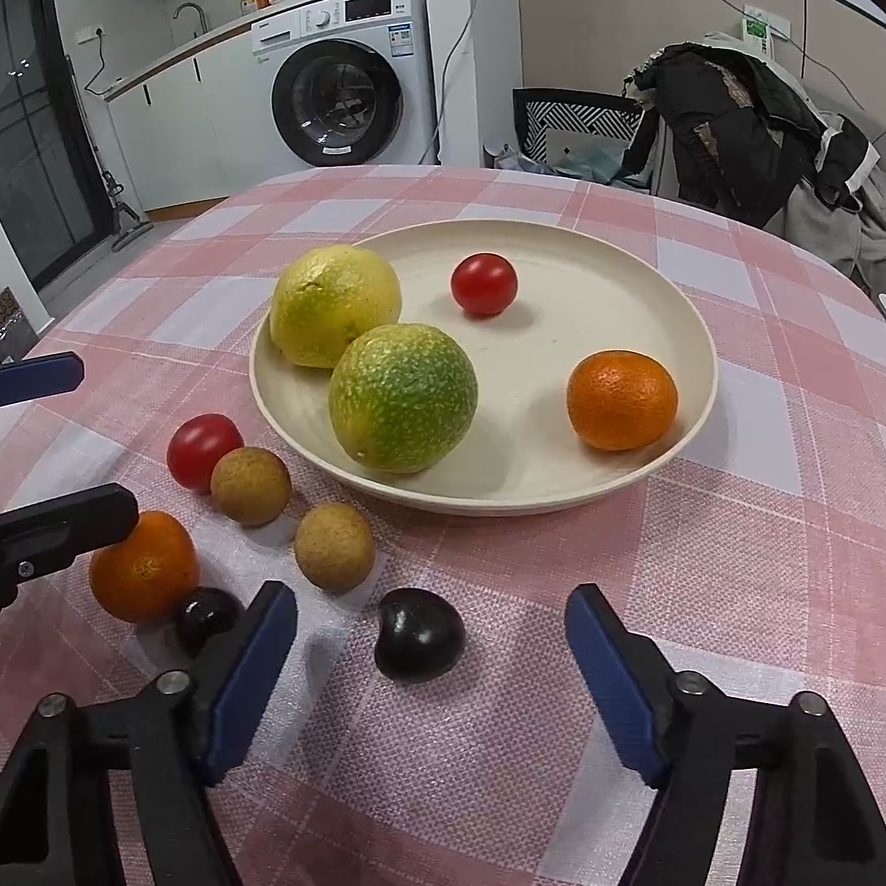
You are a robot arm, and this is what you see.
Query: Considering the location of the brown round fruit at (250, 481), what displacement along the camera's left/right, up/down and forward/back would the dark round fruit at (422, 632) need to reach it?
A: right 6 centimeters; up 4 centimeters; forward 3 centimeters B: left 6 centimeters; up 4 centimeters; forward 3 centimeters C: right 6 centimeters; down 4 centimeters; forward 3 centimeters D: left 6 centimeters; down 4 centimeters; forward 3 centimeters
Result: B
Query: From the camera's view, to reach the brown round fruit at (250, 481), which way must the cream plate at (587, 298) travel horizontally?
A: left B: right
Result: A
Query: Okay, so there's the dark round fruit at (422, 632). Is the cream plate at (587, 298) farther from the camera than that, or closer?
A: closer B: farther
Result: B
Query: So the gripper opens to 1 centimeter. Is the dark round fruit at (422, 632) too wide for it?
A: Yes B: No
Result: A
Query: is the dark round fruit at (422, 632) down or up from the cream plate at (587, 298) in the photo? pick one
A: up B: down
Result: B
